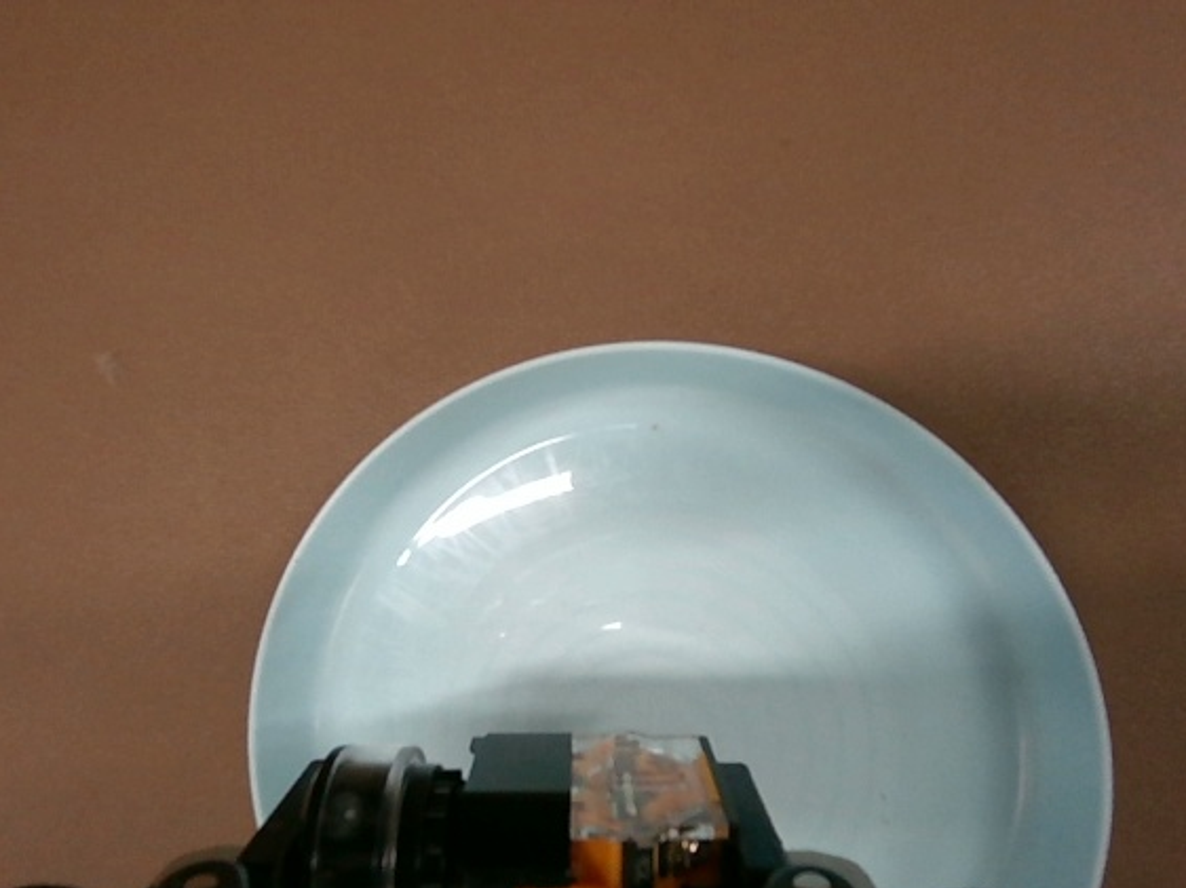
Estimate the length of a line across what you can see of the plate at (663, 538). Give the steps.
Physical size ≈ 17.0 cm
Edges: (295, 551), (1096, 676)
Size in the image = sqrt((1096 - 295)^2 + (676 - 551)^2) = 811 px
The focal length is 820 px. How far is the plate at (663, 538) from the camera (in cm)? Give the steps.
Distance from the camera = focal length * physical size / size in the image = 820 * 17.0 / 811 = 17.2 cm
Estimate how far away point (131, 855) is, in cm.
22.1
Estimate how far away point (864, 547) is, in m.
0.18
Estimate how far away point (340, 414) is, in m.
0.20
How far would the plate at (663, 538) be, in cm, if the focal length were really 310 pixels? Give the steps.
Distance from the camera = focal length * physical size / size in the image = 310 * 17.0 / 811 = 6.5 cm
